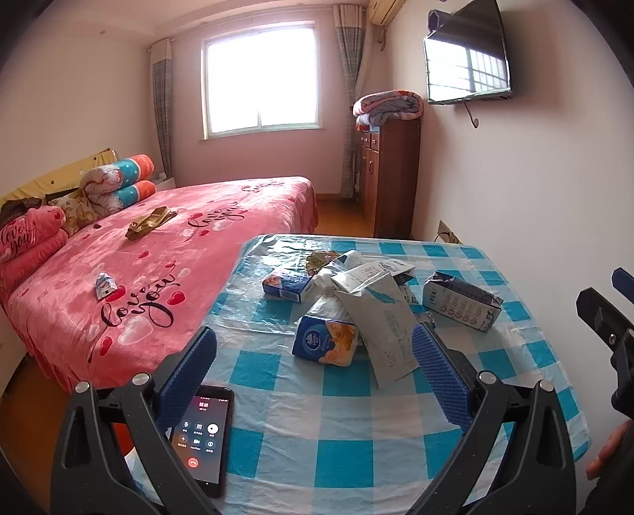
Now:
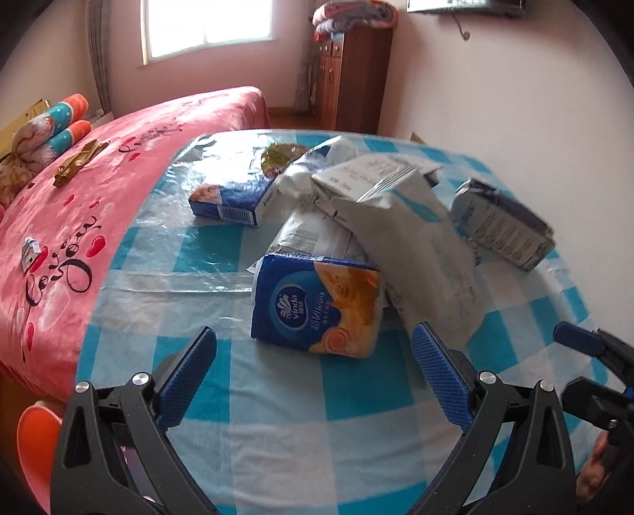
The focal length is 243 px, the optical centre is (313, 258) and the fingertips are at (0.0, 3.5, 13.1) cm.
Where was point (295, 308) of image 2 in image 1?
[314, 340]
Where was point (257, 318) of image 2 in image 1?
[295, 345]
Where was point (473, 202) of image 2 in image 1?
[434, 288]
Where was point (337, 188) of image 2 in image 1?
[342, 285]
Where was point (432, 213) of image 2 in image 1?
[390, 298]
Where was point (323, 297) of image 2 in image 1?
[328, 336]
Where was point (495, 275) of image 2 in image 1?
[451, 335]
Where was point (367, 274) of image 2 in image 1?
[349, 327]
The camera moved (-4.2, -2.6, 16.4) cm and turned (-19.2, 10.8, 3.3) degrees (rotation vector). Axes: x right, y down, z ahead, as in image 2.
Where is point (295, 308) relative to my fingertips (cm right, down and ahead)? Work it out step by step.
In image 1: (314, 340)
Lens distortion: too large to triangulate
Depth by eye ≈ 13.8 cm
Right of the camera = (x − centre x) × depth ÷ focal length = (295 − 313) × 13.8 ÷ 243 = -1.0 cm
Down from the camera = (y − centre y) × depth ÷ focal length = (308 − 258) × 13.8 ÷ 243 = 2.8 cm
Offset = (right, down, depth) − fingertips = (-1.0, 2.8, 13.8) − (0.0, 3.5, 13.1) = (-1.0, -0.7, 0.7) cm
Between the fingers? maybe
